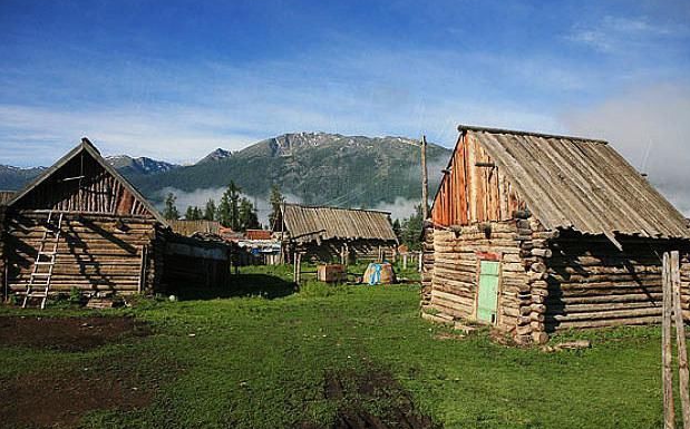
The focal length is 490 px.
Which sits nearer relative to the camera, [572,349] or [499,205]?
[572,349]

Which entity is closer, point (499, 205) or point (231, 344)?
point (231, 344)

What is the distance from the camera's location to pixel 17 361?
11144 millimetres

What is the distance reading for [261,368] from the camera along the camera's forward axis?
11015mm

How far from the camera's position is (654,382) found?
409 inches

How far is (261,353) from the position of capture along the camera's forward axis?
12409 millimetres

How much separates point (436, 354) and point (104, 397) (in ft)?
25.6

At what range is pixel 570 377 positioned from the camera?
10882 mm

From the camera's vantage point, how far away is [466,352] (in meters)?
13.0

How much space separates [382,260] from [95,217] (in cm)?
2747

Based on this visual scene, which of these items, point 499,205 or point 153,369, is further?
point 499,205

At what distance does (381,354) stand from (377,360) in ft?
2.02

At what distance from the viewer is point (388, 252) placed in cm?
4535

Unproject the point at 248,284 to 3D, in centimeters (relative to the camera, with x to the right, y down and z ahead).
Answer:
(-563, 408, 2827)

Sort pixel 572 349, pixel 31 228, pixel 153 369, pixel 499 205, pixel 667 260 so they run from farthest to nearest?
1. pixel 31 228
2. pixel 499 205
3. pixel 572 349
4. pixel 153 369
5. pixel 667 260

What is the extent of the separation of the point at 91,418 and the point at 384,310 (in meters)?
13.7

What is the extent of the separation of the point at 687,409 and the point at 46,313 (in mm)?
18903

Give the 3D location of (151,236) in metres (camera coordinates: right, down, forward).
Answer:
(-8.27, 0.96, 20.71)

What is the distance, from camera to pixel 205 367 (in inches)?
436

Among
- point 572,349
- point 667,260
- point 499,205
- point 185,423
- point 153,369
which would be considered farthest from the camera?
point 499,205

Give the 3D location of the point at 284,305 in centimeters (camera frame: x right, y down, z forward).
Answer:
(-257, 390, 2076)

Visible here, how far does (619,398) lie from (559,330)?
17.6 feet

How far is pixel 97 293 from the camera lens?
1984 centimetres
